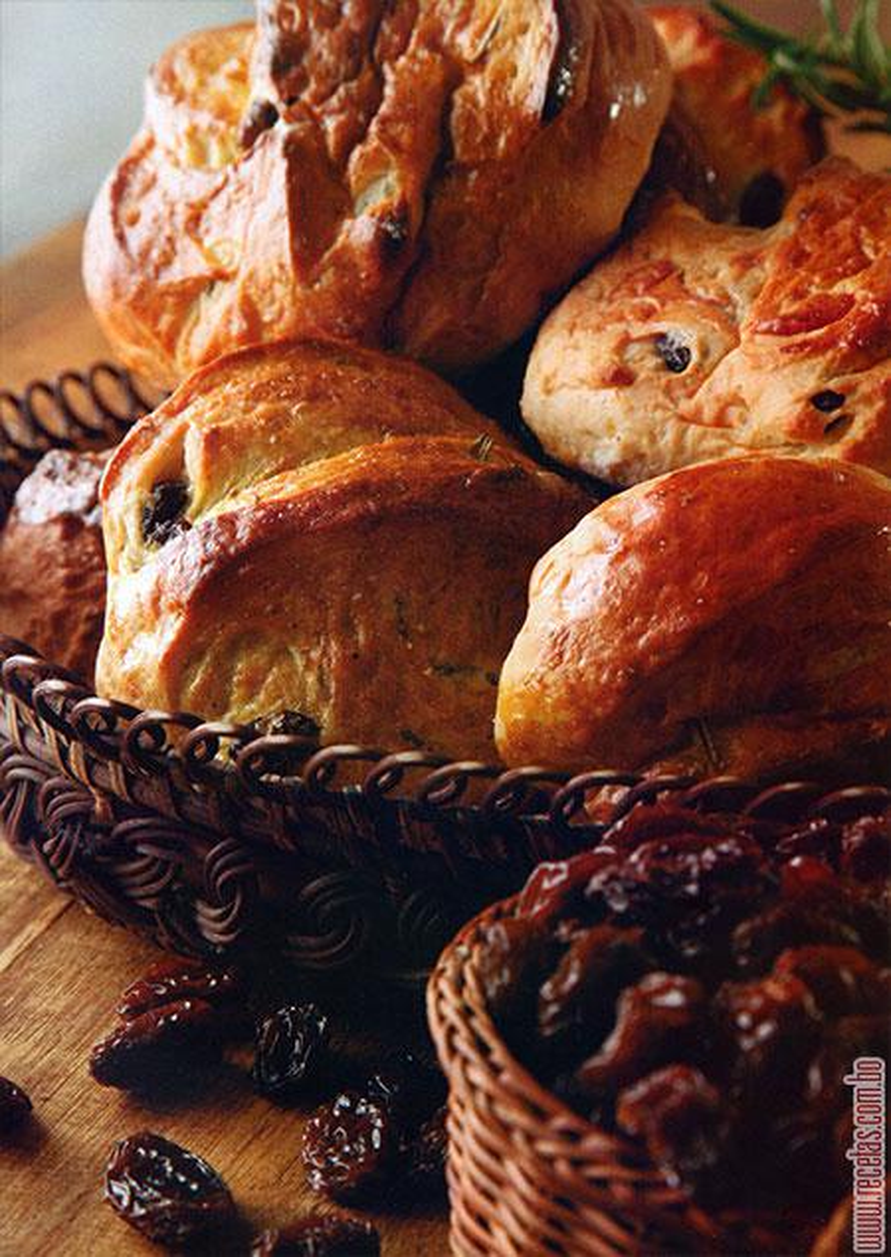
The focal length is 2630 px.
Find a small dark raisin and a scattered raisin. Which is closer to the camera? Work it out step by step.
Small dark raisin: pixel (591, 984), depth ≈ 33.8 cm
Scattered raisin: pixel (157, 1046), depth ≈ 41.9 cm
Comparison: 33.8 < 41.9
Closer: small dark raisin
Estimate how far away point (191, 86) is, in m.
0.523
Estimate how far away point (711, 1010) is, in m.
0.334
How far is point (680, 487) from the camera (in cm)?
40.0
